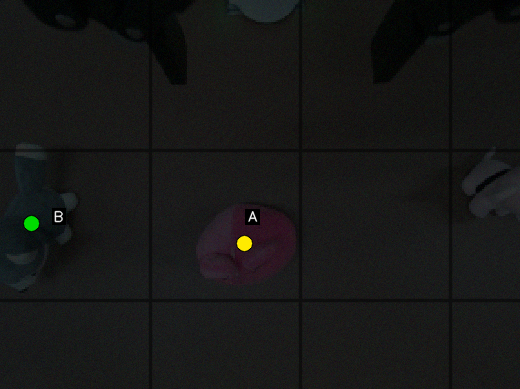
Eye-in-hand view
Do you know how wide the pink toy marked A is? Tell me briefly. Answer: 19.0 centimeters
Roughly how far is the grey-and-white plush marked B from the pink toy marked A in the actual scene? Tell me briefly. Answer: Roughly 40.0 centimeters in a straight line.
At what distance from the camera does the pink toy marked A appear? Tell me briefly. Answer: Depth: 55.1 centimeters.
